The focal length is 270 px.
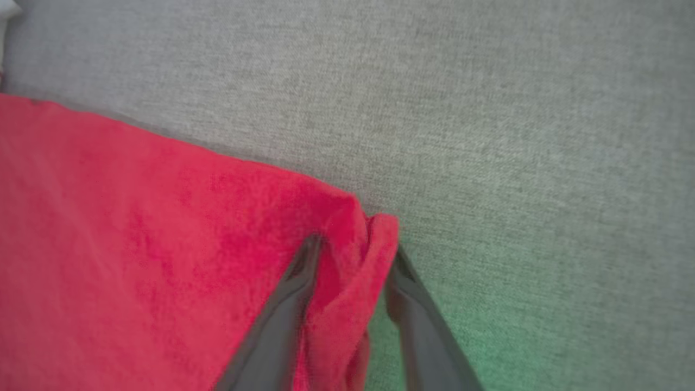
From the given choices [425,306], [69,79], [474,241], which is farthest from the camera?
[69,79]

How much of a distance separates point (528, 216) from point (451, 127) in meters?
0.042

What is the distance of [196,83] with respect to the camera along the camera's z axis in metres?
0.122

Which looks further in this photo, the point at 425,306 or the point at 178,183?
the point at 178,183

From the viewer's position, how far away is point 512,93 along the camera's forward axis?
0.099 m

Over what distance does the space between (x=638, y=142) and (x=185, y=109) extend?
0.595ft

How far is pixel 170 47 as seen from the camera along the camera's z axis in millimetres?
128

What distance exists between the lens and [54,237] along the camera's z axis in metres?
0.116

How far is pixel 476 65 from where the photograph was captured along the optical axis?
102 millimetres

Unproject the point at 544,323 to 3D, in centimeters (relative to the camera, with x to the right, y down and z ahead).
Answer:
(6.9, 4.5, 9.0)

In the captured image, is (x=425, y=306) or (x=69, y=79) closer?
(x=425, y=306)

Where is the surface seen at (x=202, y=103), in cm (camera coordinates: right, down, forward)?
(-6.5, -4.1, 12.0)

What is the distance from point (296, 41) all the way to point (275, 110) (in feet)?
0.107

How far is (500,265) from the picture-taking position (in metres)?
0.093

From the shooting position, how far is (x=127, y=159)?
0.111 m

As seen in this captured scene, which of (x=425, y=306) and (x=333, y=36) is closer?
(x=425, y=306)

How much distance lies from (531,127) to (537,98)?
0.012 m

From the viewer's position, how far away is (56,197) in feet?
0.387

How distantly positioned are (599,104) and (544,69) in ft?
0.076

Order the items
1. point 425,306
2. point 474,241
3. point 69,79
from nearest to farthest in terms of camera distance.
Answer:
point 425,306, point 474,241, point 69,79

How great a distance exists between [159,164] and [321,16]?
9.3 centimetres

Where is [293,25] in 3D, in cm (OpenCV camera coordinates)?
(-2.3, -7.5, 11.8)

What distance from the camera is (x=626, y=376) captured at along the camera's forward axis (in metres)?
0.084
